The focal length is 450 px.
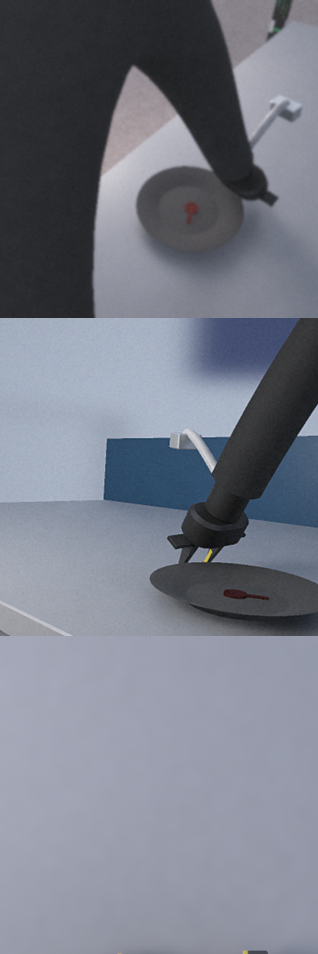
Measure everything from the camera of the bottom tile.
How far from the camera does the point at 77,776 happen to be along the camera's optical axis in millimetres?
181

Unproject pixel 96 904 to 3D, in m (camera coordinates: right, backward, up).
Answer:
(-0.023, -0.173, -0.041)

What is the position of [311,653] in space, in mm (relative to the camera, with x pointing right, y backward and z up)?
(64, -184, 60)

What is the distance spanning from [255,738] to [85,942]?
0.336 ft

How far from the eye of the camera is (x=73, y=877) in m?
0.175

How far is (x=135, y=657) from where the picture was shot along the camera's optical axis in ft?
0.614

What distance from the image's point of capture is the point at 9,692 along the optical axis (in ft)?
0.614

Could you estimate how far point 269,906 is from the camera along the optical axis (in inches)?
6.69

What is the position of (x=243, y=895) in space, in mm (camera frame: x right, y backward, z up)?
(33, -171, -39)

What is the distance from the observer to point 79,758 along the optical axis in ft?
0.597

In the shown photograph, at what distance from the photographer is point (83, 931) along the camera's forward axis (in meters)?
0.172

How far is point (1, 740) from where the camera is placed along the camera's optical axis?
7.26 inches

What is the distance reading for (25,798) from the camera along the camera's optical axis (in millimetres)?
181

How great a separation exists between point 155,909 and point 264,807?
0.189 feet
